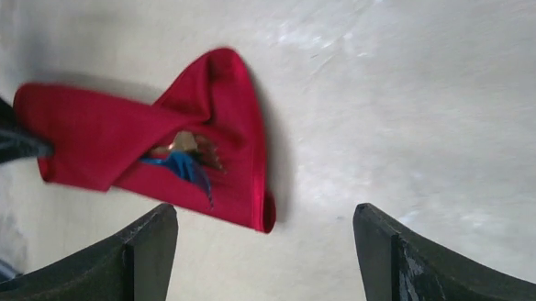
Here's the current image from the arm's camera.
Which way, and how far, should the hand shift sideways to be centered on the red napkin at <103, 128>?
Probably 12.2 cm left.
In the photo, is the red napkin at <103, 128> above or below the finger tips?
In the photo, the red napkin at <103, 128> is above the finger tips.
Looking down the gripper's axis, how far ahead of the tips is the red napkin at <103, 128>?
About 12.7 cm, forward only.
